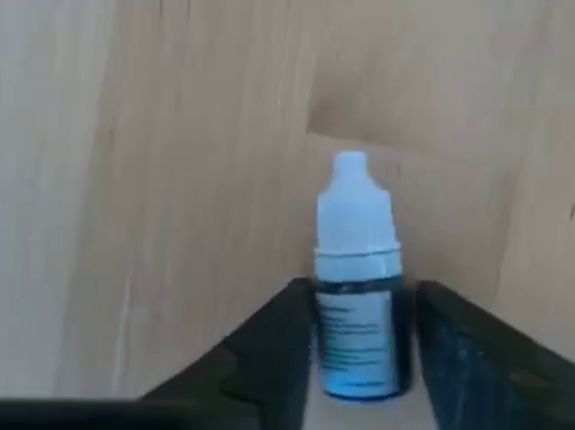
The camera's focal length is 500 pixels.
From what you can see, is the small dark food coloring bottle narrow enough to fit between fingers opened to 0.03 m?
=> Yes.
Is the measured width of the white cap @ (356, 230) below 0.03 m?
=> Yes.
